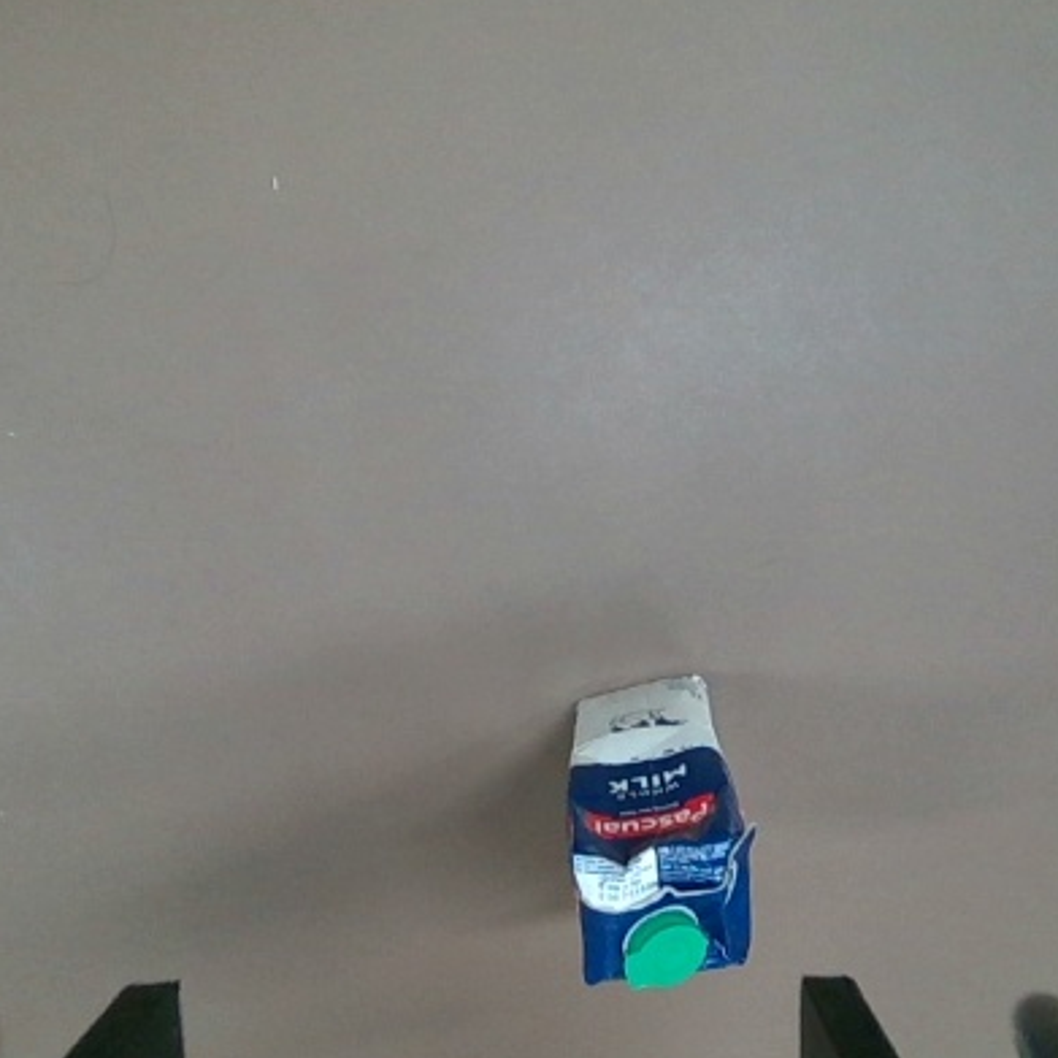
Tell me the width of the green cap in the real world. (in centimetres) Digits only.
3.4
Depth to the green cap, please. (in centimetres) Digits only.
41.2
